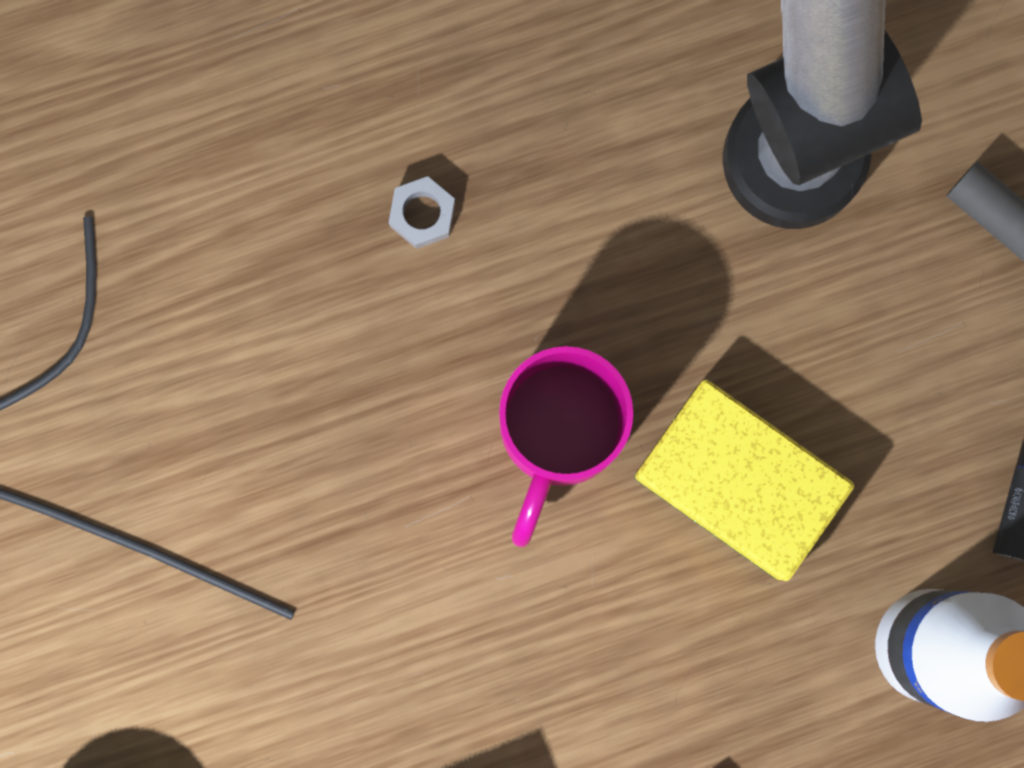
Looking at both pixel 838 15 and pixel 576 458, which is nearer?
pixel 838 15

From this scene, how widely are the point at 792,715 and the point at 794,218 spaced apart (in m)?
0.26

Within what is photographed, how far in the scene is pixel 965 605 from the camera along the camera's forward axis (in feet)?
3.61

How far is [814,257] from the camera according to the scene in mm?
1260

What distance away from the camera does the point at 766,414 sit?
1.25 metres

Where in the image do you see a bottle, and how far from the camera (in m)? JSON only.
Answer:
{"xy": [955, 652], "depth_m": 1.078}

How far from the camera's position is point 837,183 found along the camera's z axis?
122.8 centimetres

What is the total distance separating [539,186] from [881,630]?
0.30m

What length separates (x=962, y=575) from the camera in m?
1.25

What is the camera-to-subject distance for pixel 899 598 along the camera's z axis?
124.7cm

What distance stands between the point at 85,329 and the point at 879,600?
0.45m

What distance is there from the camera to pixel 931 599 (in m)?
1.16

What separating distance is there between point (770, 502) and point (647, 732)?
0.460 feet

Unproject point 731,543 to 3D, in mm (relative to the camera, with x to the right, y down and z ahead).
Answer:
(113, 82, 1215)

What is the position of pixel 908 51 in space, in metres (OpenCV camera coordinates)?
(0.213, -0.179, 1.268)

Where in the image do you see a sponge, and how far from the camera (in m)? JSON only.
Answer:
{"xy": [744, 481], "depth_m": 1.215}

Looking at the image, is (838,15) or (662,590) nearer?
(838,15)

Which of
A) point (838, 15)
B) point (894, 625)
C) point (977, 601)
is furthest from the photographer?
point (894, 625)

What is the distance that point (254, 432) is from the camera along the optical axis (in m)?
1.25
